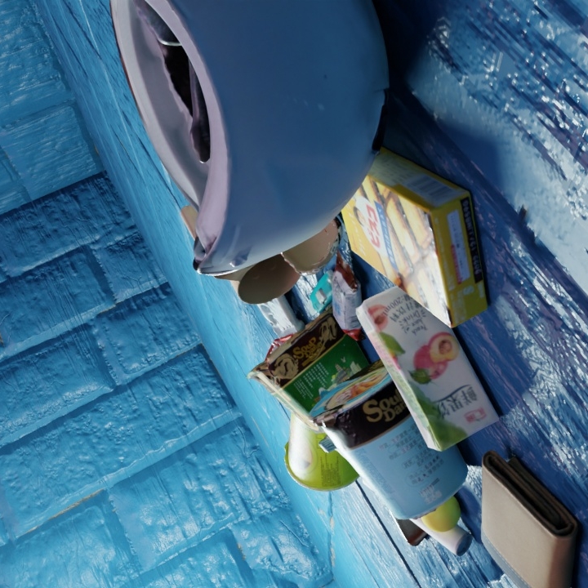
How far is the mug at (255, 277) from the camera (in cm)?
86.2
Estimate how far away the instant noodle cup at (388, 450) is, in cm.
65.8
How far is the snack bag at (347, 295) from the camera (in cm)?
71.6
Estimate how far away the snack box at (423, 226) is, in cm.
50.2
